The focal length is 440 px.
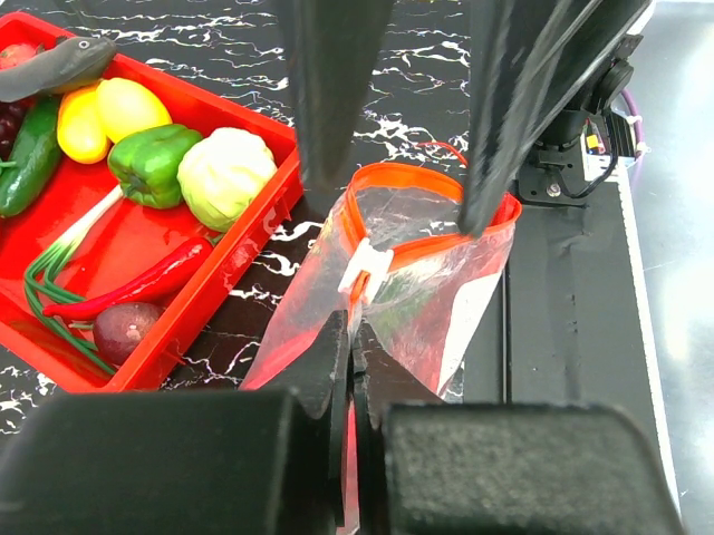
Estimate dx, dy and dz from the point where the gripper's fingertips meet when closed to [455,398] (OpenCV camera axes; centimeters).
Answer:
(8.7, 9.2, 23.2)

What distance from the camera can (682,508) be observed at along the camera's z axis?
1.101 ft

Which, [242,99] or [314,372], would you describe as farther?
[242,99]

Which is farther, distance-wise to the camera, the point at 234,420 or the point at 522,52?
the point at 522,52

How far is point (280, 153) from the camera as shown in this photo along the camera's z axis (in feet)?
1.407

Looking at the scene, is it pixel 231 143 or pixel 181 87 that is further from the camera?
pixel 181 87

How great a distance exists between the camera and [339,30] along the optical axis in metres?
0.109

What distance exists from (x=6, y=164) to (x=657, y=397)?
66.7 cm

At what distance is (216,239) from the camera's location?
438mm

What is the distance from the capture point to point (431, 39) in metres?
0.578

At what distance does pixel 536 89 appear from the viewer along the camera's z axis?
93 mm

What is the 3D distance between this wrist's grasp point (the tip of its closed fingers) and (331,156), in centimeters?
5.8

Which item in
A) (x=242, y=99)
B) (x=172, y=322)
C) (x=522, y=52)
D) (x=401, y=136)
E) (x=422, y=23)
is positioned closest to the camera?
(x=522, y=52)

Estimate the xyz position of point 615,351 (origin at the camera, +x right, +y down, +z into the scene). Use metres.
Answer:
(0.231, 0.072, 0.388)

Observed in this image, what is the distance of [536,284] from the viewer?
42.1 centimetres

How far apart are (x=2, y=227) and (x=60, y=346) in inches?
7.62

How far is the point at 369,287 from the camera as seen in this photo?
0.115m

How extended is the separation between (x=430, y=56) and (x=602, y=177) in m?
0.269

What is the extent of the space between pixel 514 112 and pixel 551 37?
14 millimetres

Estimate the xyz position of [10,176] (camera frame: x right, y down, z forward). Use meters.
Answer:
(-0.367, -0.100, 0.454)

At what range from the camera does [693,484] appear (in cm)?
34.3

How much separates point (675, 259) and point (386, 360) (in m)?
0.445

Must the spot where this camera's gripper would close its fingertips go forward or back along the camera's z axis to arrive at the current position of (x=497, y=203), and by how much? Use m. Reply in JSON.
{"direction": "back", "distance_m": 0.044}

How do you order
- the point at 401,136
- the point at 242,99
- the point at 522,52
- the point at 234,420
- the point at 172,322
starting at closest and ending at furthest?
the point at 234,420
the point at 522,52
the point at 172,322
the point at 401,136
the point at 242,99

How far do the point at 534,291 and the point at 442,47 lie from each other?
0.356 metres

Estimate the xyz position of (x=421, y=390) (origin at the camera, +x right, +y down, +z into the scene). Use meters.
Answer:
(0.013, 0.024, 0.088)

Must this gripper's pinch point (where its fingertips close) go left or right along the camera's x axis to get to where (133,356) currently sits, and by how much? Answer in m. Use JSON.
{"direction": "left", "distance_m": 0.169}
